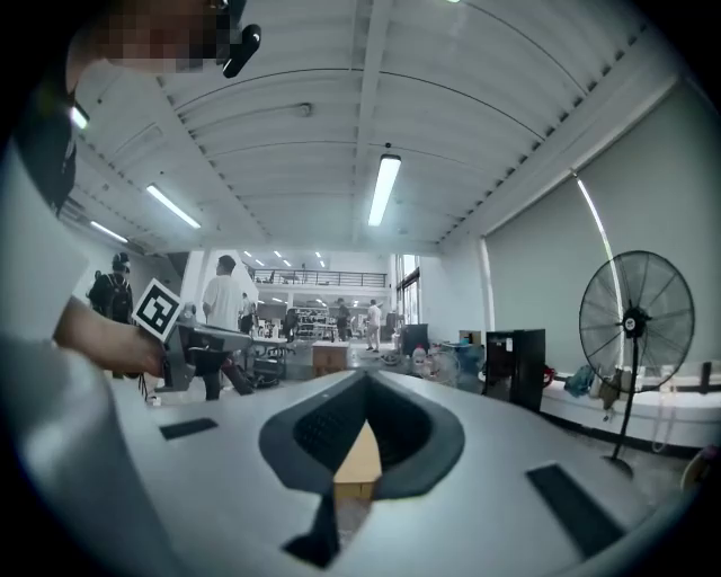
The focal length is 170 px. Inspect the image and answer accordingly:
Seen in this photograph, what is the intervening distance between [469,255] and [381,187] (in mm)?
2109

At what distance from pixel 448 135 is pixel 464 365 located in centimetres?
288.5

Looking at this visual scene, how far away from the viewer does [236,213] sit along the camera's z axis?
7.694 feet

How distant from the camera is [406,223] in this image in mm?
3016

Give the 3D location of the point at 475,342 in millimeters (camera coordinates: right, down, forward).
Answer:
(1810, 938, 2383)

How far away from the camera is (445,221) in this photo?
2.861 metres

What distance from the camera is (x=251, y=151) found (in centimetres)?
141.4

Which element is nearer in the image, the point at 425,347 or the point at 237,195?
the point at 237,195

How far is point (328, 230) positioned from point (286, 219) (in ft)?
2.789

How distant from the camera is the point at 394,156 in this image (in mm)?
1333

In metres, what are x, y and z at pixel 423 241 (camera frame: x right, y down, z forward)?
(1.343, -0.995, 3.723)

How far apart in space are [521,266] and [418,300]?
4089 millimetres

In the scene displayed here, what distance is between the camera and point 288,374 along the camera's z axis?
2.964 metres

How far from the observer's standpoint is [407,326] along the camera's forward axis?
12.128ft

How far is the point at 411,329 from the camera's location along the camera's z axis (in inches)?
144.94

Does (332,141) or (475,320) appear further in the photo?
(475,320)

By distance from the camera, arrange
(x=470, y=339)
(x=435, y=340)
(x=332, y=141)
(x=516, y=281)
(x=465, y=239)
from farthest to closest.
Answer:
(x=435, y=340), (x=465, y=239), (x=470, y=339), (x=516, y=281), (x=332, y=141)
